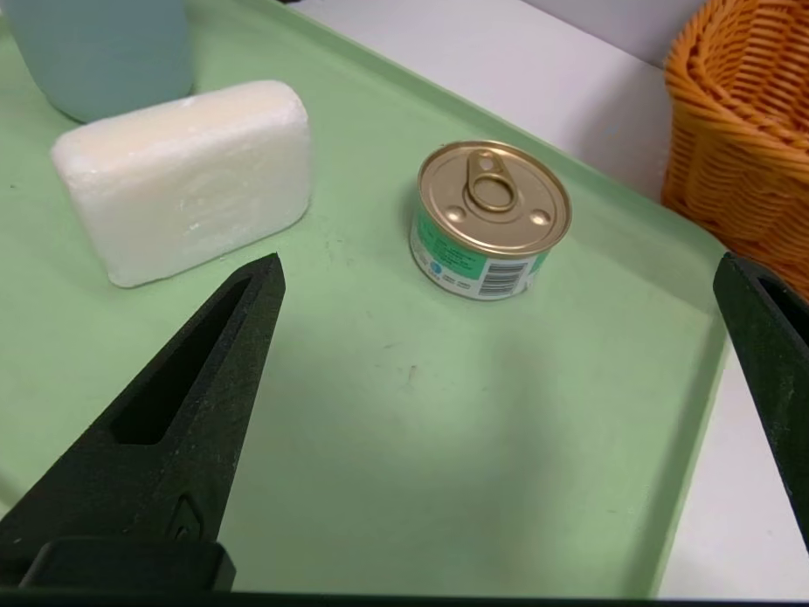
Would the can make it through a 4 cm-wide passage? Return a boolean.
false
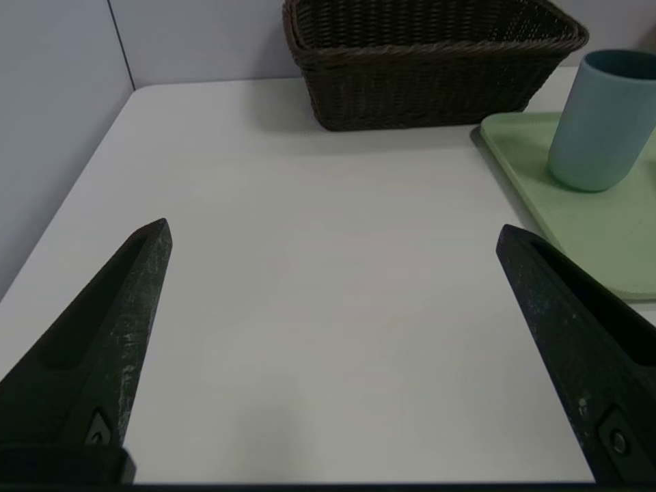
Would the blue-grey cup make it through a 10 cm-wide passage? Return a boolean.
true
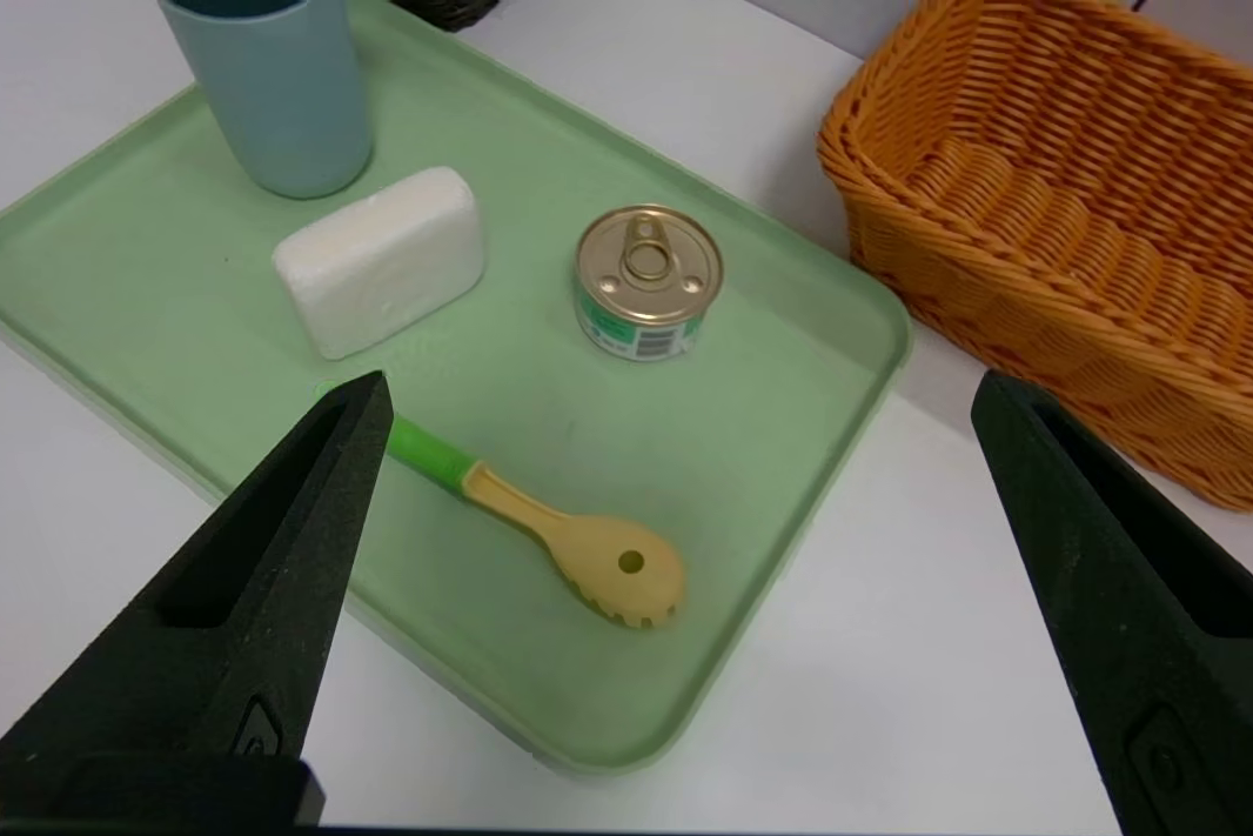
Would the white block make it through a 4 cm-wide passage? Return a boolean.
false
